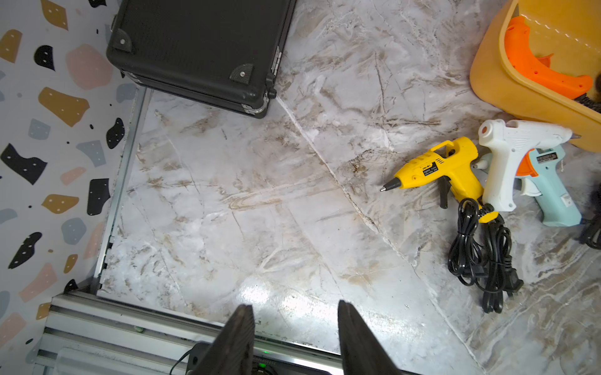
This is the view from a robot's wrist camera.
### Distance, please: fingertips to the black case located at (201, 51). No need to be exact.
30 cm.

### Would you say the teal glue gun located at (543, 186) is left or right of the gripper?
Right.

### Would you say the yellow glue gun located at (430, 167) is left or right of the gripper?
Right.

